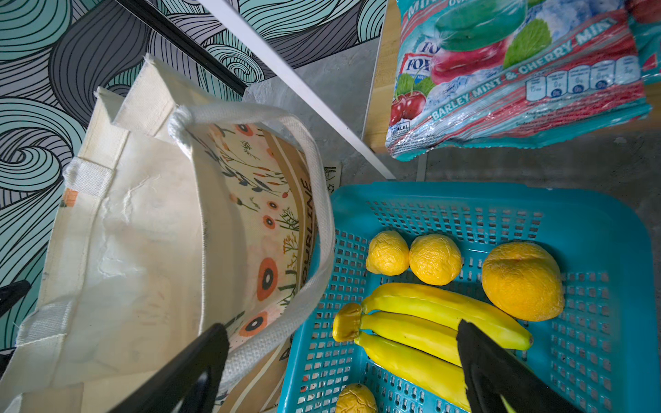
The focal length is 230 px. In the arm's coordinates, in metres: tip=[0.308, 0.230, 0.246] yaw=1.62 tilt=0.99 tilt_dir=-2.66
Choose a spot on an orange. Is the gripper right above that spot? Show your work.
Orange: at (522, 282)
Where the gripper would land: (436, 317)
Gap right in the picture ≈ 0.079 m
Gap up in the picture ≈ 0.027 m
Picture right, in the arm's axes = (cos(yaw), sin(yaw)) = (cos(1.62), sin(1.62)) = (-0.049, 0.999)
Picture up, in the arm's axes = (-sin(yaw), cos(yaw)) = (-0.999, -0.049)
Move = gap right × picture right + gap up × picture up = 0.079 × (-0.049, 0.999) + 0.027 × (-0.999, -0.049) = (-0.031, 0.078) m
New position = tip + move = (0.308, 0.230) + (-0.031, 0.078) = (0.277, 0.308) m
Distance to move = √((-0.031)² + 0.078²) = 0.084 m
Lined up (within 0.02 m)? 0.084 ≥ 0.02, so no
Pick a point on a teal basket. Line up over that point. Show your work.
Teal basket: at (608, 221)
Where the gripper would land: (436, 317)
Gap right in the picture ≈ 0.132 m
Gap up in the picture ≈ 0.059 m
Picture right, in the arm's axes = (cos(yaw), sin(yaw)) = (cos(1.62), sin(1.62)) = (-0.049, 0.999)
Picture up, in the arm's axes = (-sin(yaw), cos(yaw)) = (-0.999, -0.049)
Move = gap right × picture right + gap up × picture up = 0.132 × (-0.049, 0.999) + 0.059 × (-0.999, -0.049) = (-0.065, 0.129) m
New position = tip + move = (0.308, 0.230) + (-0.065, 0.129) = (0.243, 0.359) m
Distance to move = √((-0.065)² + 0.129²) = 0.144 m
Lined up before moving (within 0.02 m)? 0.144 ≥ 0.02, so no
